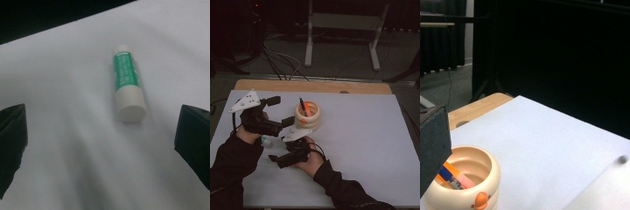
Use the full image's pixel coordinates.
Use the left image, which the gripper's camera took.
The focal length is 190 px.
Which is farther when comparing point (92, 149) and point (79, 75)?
point (79, 75)

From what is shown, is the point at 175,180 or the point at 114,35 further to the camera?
the point at 114,35

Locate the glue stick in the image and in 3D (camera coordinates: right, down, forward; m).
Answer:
(126, 83), at (0.019, -0.020, 0.183)

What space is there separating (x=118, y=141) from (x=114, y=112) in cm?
3.3

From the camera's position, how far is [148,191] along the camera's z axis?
145 millimetres

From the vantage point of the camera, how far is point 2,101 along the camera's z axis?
211mm

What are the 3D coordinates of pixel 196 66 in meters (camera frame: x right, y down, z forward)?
(0.105, -0.044, 0.234)

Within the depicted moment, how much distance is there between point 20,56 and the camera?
27.0 centimetres

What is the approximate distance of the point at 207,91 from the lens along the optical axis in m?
0.208

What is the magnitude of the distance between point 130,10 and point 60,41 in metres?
0.146

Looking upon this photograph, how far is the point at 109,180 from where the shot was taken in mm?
150

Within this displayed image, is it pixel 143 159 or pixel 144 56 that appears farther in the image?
pixel 144 56

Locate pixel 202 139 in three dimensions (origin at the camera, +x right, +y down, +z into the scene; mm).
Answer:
(40, 14, 84)

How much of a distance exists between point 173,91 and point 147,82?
0.095 feet

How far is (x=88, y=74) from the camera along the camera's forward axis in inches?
9.23

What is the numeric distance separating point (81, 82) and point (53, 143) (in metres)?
0.085

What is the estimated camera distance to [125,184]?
14.8 cm

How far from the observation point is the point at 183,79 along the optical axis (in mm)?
222
